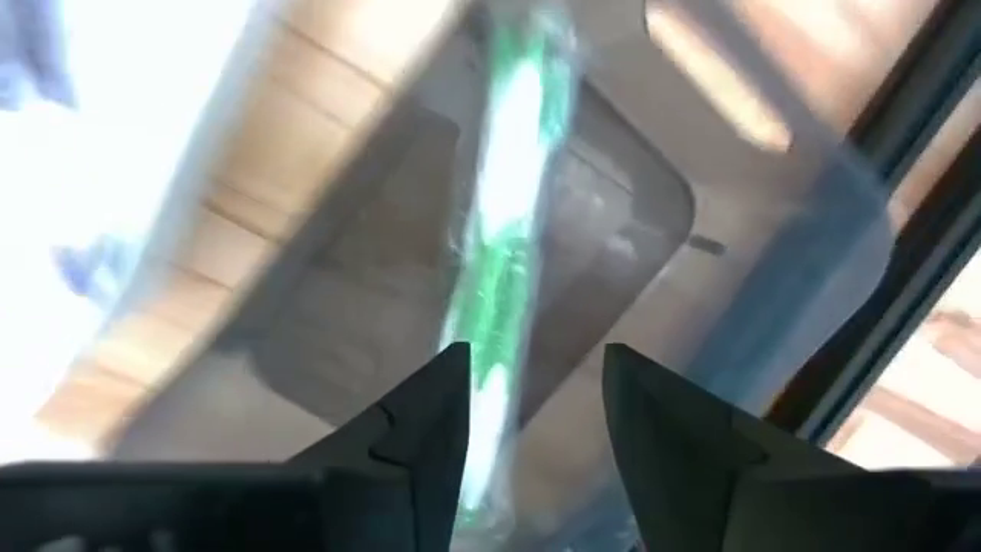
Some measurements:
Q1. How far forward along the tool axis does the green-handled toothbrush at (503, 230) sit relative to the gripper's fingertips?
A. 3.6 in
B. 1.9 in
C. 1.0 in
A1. A

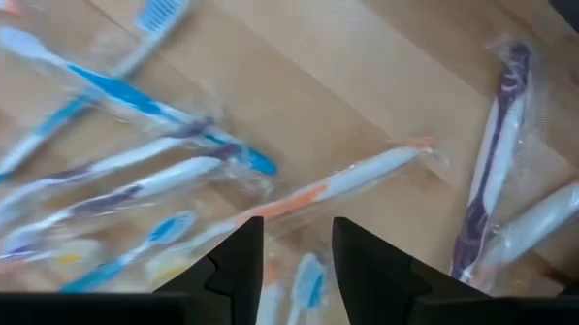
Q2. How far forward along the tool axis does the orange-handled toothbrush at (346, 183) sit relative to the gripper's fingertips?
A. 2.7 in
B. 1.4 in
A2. A

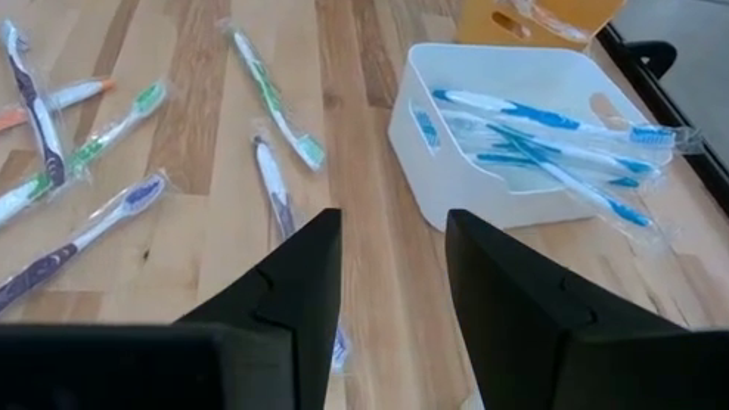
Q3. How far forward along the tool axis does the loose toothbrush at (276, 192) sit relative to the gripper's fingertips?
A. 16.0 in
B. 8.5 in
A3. B

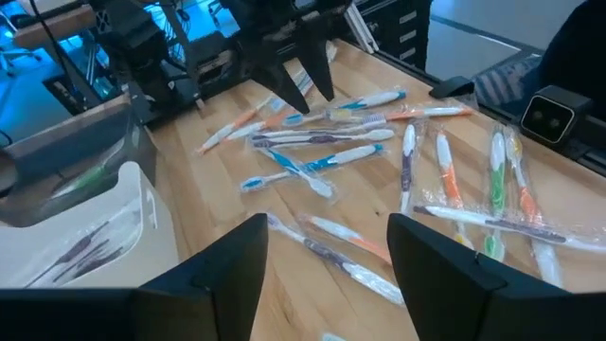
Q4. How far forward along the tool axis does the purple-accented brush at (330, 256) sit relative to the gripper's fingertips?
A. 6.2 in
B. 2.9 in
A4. A

